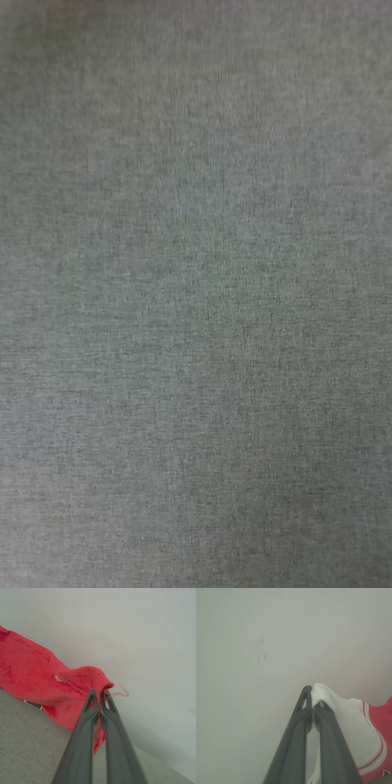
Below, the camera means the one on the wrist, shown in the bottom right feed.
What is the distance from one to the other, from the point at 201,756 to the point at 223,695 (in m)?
0.191

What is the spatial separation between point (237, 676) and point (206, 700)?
0.284 ft

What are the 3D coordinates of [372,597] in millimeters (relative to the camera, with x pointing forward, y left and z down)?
(313, -192, -222)

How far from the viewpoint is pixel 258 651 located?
1.033 feet

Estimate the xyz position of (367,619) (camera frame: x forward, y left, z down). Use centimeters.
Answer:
(31.8, -18.1, -16.6)

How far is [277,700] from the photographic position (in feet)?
1.165

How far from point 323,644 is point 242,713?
25.0cm

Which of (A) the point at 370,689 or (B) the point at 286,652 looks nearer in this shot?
(B) the point at 286,652

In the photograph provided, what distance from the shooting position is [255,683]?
1.090 ft

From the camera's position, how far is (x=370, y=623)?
31.9 cm

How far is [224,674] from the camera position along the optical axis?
12.49 inches

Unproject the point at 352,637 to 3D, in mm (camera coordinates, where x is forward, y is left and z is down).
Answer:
(315, -139, -115)

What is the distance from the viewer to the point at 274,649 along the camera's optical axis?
31.6 cm

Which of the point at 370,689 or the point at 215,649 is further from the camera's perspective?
the point at 370,689

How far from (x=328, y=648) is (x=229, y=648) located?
0.210 m

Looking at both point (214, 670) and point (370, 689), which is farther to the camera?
point (370, 689)

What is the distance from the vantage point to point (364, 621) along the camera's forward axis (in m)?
0.318

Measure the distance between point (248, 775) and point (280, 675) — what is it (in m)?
0.327

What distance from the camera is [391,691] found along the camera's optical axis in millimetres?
387

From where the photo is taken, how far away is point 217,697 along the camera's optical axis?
1.105 feet

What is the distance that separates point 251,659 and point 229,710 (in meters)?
0.132
